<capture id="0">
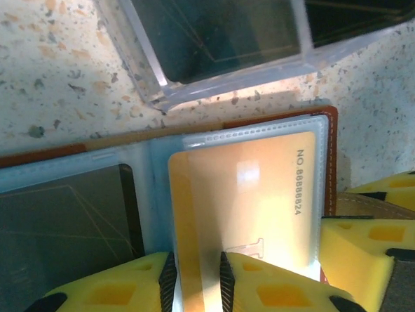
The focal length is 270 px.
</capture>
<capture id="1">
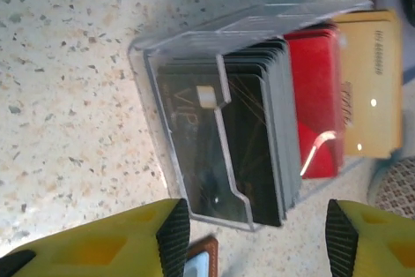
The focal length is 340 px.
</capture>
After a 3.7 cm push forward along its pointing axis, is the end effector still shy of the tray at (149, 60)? Yes.
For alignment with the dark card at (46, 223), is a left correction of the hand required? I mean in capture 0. Yes.
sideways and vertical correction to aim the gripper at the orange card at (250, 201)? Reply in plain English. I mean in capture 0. 1.7 cm to the right and 2.1 cm up to line up with the orange card at (250, 201).
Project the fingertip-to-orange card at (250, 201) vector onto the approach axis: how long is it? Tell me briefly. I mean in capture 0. Roughly 0.9 cm ahead of the tips.
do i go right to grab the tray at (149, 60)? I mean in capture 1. No.
